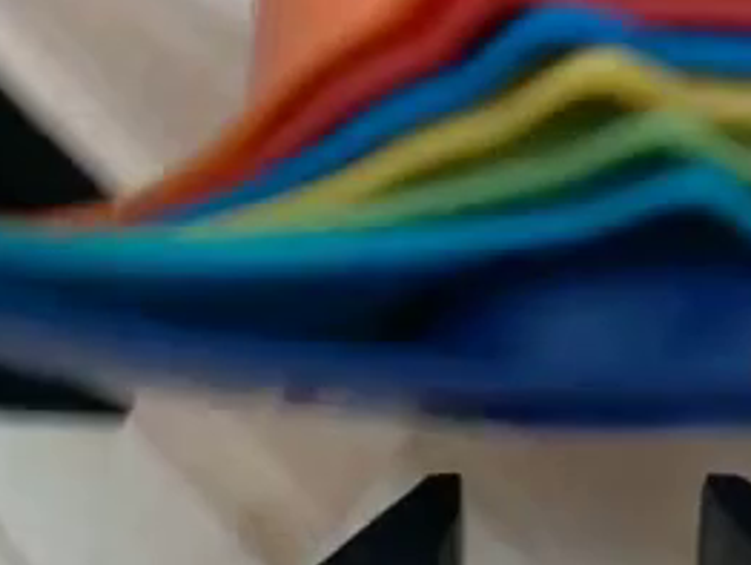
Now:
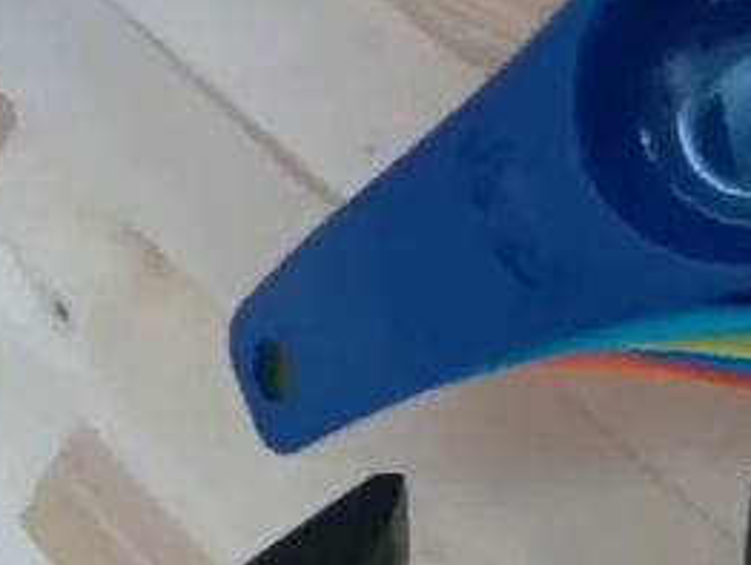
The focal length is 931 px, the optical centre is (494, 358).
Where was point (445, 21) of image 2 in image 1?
[171, 442]
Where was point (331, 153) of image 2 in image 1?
out of view
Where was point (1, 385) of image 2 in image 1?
out of view
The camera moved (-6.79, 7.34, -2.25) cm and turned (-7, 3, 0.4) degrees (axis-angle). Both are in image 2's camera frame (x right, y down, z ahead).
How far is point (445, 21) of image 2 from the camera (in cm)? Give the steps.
Same point in image 1: (171, 442)
Lens distortion: small
Corrected for the turn = (171, 442) rotated by (7, -3, -0.4) degrees = (117, 331)
Disparity in x = 117 - 445 = -328 px
Pixels from centre = 117 - 494 = -377 px
Depth = (focal length × move right - pixels from centre × move ahead) / disparity = (931 × (-6.79) - (-377) × (-2.25)) / (-328) = (-6321.49 - 848.25) / (-328) = -7169.74 / (-328) = 21.9 cm
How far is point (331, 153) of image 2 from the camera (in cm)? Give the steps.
Same point in image 1: out of view, so can't triangulate
Estimated depth ≈ 22.8 cm
